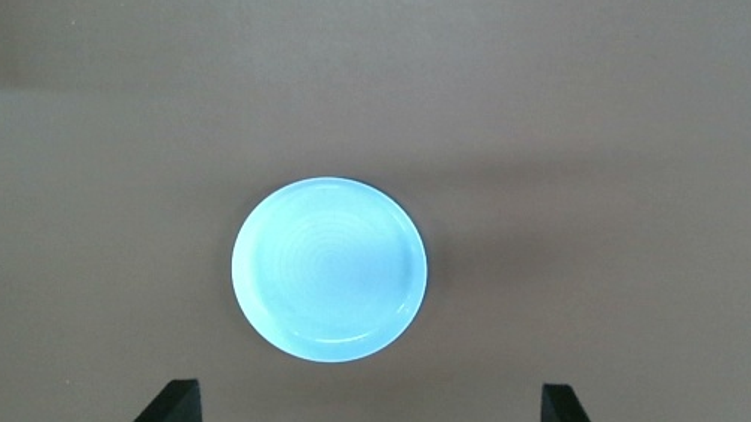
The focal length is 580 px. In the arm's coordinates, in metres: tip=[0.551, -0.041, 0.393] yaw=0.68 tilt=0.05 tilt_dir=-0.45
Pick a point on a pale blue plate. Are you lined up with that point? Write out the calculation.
Pale blue plate: pixel (329, 267)
Spot straight below the gripper: (390, 182)
Offset right in the image ≈ -0.061 m
Offset up in the image ≈ -0.082 m
Image right, in the arm's axes = (cos(yaw), sin(yaw)) = (cos(0.68), sin(0.68)) = (0.778, 0.629)
Image up, in the arm's axes = (-sin(yaw), cos(yaw)) = (-0.629, 0.778)
Move = offset right * image right + offset up * image up = -0.061 * (0.778, 0.629) + (-0.082) * (-0.629, 0.778) = (0.004, -0.102) m
New position = tip + move = (0.551, -0.041) + (0.004, -0.102) = (0.555, -0.143) m
Distance to move = sqrt(0.004^2 + (-0.102)^2) = 0.102 m
Lined up (within 0.02 m)? 0.102 >= 0.02, so no
